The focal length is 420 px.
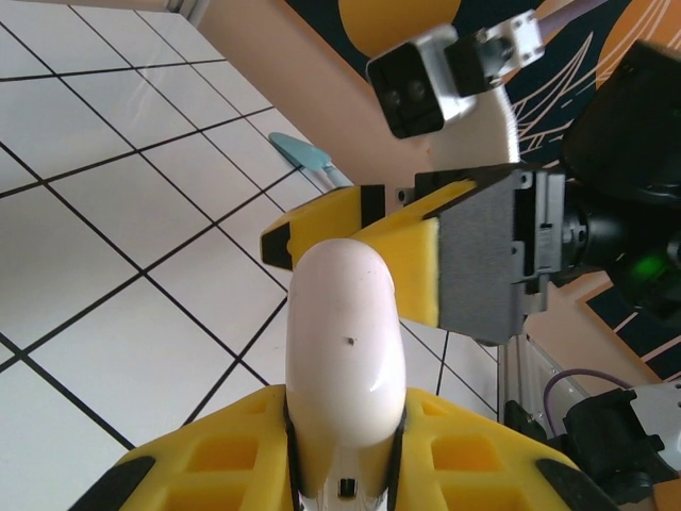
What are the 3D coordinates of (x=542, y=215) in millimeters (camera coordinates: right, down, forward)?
(77, -16, 158)

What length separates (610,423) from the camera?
0.406m

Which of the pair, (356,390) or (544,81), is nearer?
(356,390)

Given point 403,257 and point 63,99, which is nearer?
point 403,257

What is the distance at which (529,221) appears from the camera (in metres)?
0.158

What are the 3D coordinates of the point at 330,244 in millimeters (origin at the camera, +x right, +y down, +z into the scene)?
(-2, -3, 82)

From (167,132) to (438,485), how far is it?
1.519 feet

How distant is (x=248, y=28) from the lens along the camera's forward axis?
26.20 inches

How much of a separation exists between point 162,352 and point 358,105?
0.504 m

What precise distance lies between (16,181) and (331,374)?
0.339m

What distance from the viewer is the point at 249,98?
60.6 centimetres

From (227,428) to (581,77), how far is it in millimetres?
656

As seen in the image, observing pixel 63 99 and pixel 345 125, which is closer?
pixel 63 99

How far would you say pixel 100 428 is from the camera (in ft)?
0.801

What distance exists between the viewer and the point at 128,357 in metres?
0.279

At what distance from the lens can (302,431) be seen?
2.71 inches

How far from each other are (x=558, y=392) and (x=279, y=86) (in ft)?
2.251

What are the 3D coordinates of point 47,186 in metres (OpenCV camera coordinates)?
(-0.221, -0.054, 0.316)

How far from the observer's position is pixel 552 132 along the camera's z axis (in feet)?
1.957

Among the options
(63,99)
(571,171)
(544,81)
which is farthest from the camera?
(544,81)

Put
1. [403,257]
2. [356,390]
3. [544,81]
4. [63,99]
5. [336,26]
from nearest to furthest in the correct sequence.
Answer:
[356,390]
[403,257]
[63,99]
[544,81]
[336,26]

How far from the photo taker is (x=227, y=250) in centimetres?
39.6

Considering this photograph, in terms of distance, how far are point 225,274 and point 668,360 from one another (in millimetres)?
730
